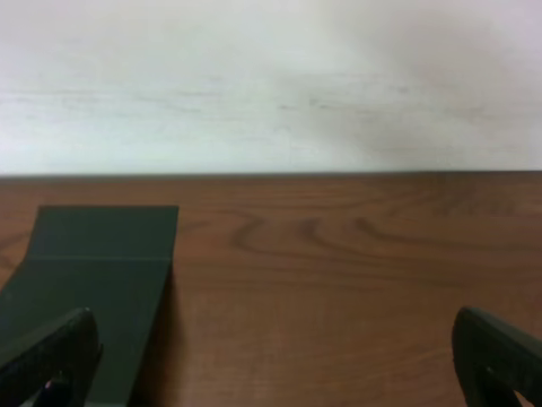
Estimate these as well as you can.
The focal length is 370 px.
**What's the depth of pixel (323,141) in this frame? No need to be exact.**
18 in

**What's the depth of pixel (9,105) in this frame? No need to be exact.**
17 in

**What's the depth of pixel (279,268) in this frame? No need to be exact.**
19 in

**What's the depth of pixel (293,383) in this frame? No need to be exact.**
16 in

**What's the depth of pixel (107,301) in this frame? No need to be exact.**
17 in

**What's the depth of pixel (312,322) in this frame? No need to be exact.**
17 in

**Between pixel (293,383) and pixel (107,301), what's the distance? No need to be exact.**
9 in

